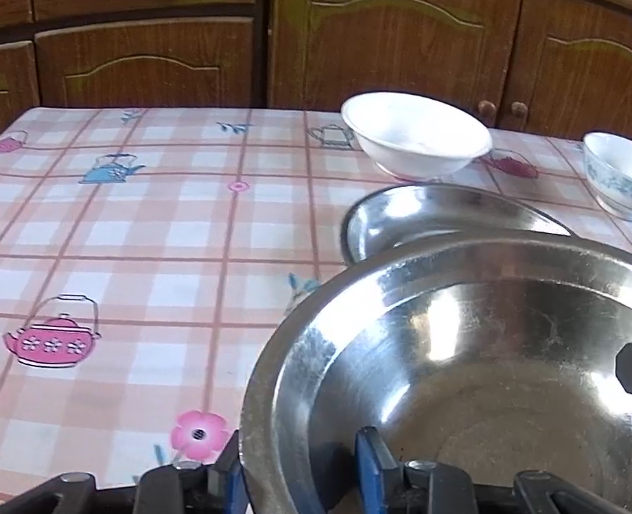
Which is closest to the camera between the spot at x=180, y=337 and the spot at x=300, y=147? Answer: The spot at x=180, y=337
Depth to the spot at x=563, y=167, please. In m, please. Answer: 0.590m
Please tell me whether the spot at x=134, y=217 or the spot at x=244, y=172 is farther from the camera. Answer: The spot at x=244, y=172
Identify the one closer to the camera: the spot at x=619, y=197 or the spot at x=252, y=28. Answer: The spot at x=619, y=197
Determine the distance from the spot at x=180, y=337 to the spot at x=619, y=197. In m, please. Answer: 0.452m
